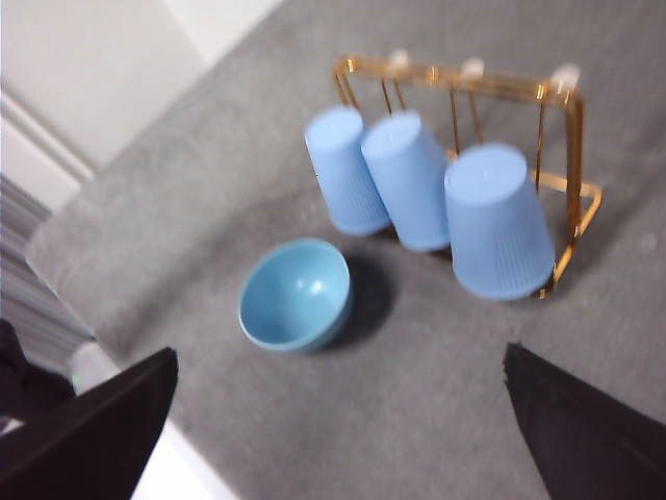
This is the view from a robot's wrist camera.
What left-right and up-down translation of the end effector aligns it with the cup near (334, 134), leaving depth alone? left by 0.2 inches and up by 0.6 inches
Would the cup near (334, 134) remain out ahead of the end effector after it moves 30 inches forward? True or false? false
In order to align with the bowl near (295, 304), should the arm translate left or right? left
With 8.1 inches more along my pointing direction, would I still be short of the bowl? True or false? true
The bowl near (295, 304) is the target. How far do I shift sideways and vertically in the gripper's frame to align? left by 2.0 inches and down by 6.7 inches
